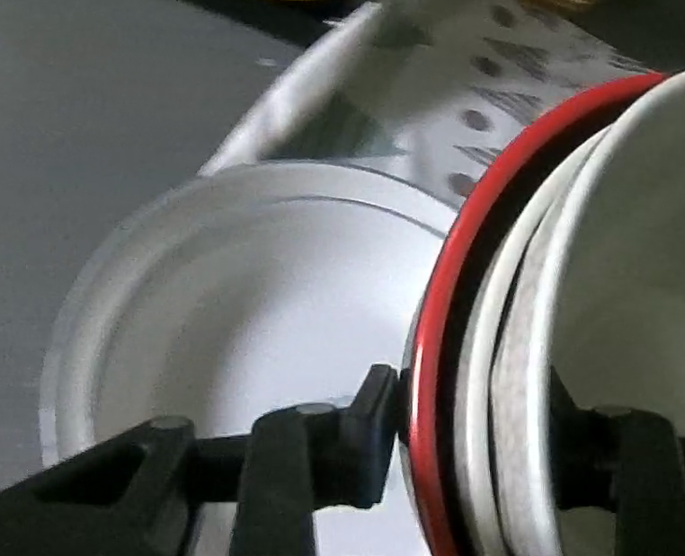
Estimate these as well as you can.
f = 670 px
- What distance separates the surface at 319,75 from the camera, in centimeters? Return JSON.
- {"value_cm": 31.3}
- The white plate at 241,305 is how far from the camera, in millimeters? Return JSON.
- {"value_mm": 279}
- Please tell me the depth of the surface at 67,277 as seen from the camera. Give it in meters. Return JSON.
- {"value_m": 0.274}
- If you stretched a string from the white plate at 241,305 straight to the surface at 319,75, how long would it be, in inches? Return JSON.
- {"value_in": 4.6}
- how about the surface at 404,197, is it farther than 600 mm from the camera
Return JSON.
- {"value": false}
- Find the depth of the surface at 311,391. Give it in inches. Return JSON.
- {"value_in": 11.0}
